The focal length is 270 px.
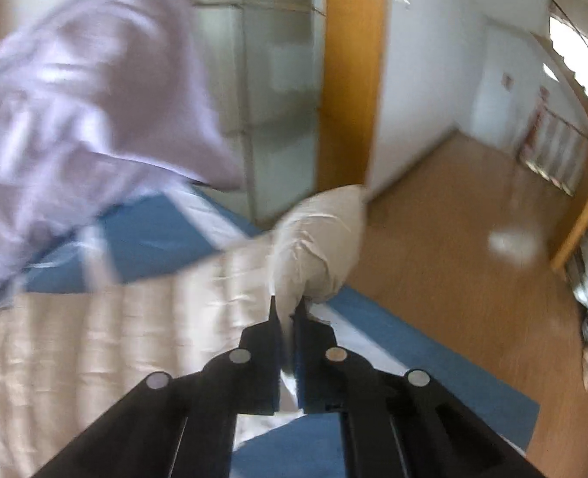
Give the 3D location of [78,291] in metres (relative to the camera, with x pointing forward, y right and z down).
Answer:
(0.177, -0.192, 0.047)

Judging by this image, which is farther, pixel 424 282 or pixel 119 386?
pixel 424 282

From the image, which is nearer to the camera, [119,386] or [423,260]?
[119,386]

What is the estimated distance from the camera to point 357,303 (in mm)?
181

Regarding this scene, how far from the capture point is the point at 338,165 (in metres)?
1.30

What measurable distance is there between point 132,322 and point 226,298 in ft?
0.23

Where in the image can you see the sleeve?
(319, 242)

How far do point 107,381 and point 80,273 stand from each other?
12.8 centimetres

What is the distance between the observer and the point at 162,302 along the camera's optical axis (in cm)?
16.7

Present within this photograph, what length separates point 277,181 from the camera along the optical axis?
1.24 meters

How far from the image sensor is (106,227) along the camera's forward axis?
0.24m

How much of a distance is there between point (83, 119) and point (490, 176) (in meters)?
2.91

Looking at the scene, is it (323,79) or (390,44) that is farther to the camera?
(323,79)

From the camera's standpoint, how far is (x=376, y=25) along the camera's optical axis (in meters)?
0.76

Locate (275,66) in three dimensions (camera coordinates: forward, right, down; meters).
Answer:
(0.878, -0.069, -0.671)

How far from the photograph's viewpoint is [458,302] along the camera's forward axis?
41.83 inches

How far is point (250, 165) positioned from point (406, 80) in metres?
0.93

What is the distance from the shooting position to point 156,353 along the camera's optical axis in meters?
0.14
